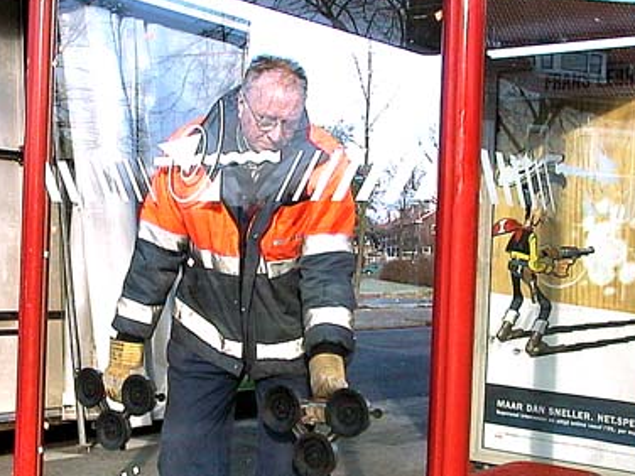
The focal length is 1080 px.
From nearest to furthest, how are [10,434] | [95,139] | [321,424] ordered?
[321,424]
[95,139]
[10,434]

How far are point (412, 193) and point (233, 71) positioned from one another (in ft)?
3.48

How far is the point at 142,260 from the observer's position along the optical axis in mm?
4234

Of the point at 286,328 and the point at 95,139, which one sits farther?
the point at 95,139

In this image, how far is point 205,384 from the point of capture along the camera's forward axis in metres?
4.18

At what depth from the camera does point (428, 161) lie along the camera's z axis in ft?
11.8

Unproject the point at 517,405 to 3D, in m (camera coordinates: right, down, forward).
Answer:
(1.25, 1.06, 6.97)

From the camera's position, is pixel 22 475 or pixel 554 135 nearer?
pixel 22 475

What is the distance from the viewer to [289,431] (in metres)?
3.96

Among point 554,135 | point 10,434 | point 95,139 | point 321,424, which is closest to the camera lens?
point 321,424

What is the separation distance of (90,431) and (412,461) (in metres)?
2.41

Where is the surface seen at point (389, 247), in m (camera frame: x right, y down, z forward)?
(0.26, 0.03, 4.04)

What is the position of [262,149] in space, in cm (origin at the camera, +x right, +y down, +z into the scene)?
(-21, -34, 415)

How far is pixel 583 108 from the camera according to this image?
6635 mm

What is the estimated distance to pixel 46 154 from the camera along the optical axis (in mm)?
4140

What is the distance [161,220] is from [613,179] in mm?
3294

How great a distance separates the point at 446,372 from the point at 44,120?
1.94 meters

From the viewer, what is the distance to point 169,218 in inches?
167

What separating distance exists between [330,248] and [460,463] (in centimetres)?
106

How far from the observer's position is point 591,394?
6675 millimetres

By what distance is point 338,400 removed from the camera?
3.76 meters

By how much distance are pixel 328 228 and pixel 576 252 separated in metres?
3.15
